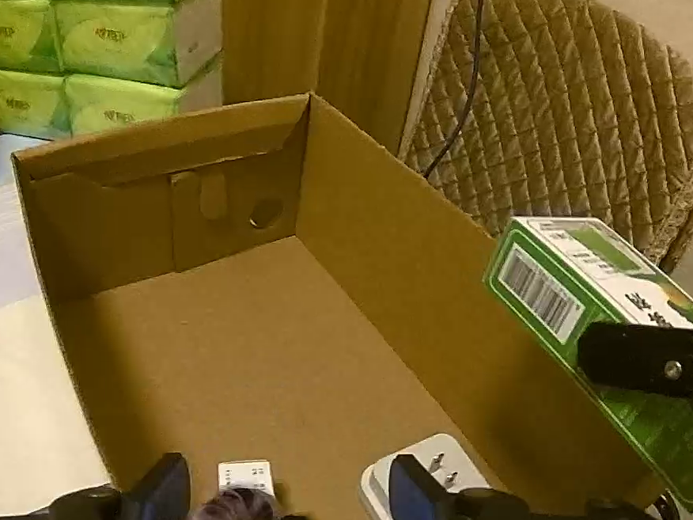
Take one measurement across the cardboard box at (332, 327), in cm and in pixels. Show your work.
Physical span ~ 24.3 cm
Endpoints: (114, 476), (479, 228)
Span in pixels = sqrt((479 - 114)**2 + (476 - 228)**2) = 441 px
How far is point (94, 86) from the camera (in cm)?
50.1
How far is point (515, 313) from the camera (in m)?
0.195
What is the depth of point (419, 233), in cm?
34.0
